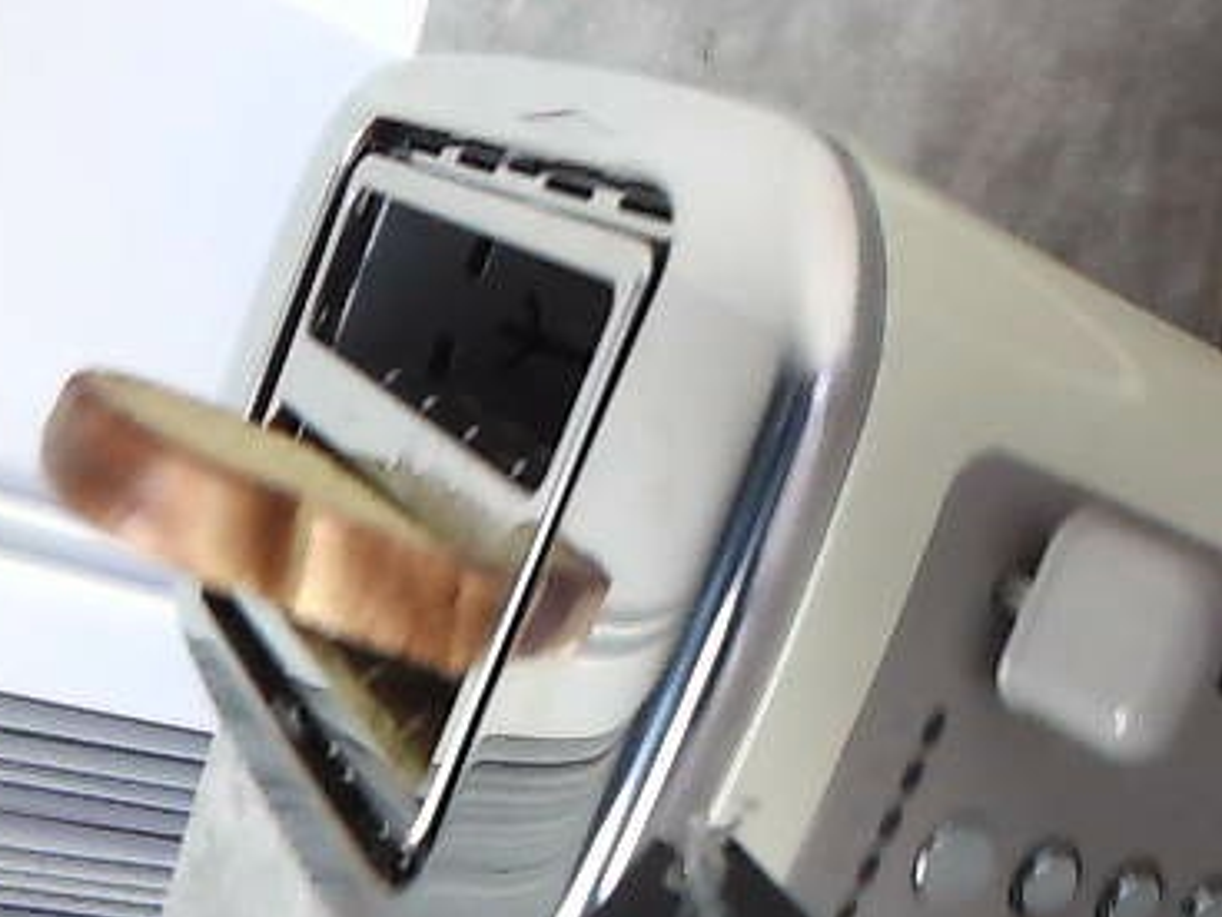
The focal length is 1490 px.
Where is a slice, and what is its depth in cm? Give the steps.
Pixel: (323, 536)
Edges: (43, 430), (500, 611)
Apparent size = √((500 - 43)² + (611 - 430)²) = 492 px
Physical size ≈ 8.1 cm
Depth = focal length × physical size / apparent size = 1490 × 8.1 / 492 = 24.5 cm
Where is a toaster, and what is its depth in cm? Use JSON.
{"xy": [1027, 619], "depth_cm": 20.7}
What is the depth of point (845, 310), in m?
0.198
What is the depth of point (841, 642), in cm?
20.0
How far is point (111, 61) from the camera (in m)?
1.028
